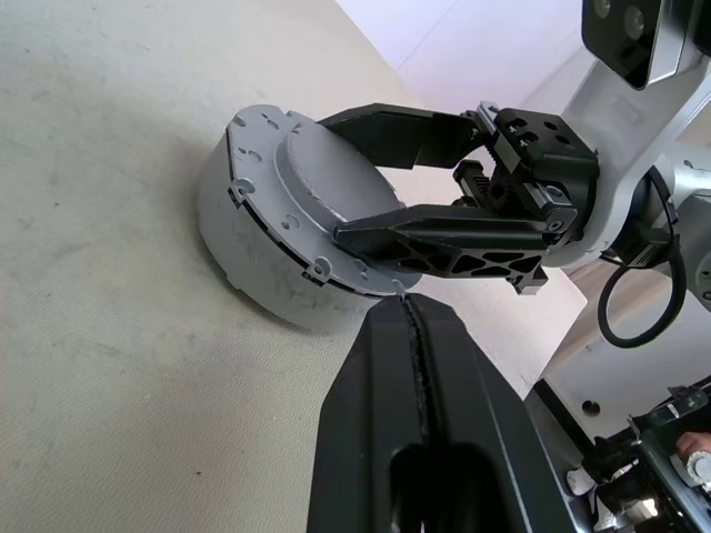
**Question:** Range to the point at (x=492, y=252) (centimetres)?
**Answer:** 14.8 cm

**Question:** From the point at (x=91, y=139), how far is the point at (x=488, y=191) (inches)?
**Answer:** 6.1 in

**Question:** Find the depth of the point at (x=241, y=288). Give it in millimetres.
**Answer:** 159 mm

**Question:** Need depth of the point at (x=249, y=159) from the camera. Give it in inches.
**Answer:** 6.1 in

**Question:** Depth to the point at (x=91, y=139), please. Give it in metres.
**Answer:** 0.164 m

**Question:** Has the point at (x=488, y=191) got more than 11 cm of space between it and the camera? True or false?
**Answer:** True

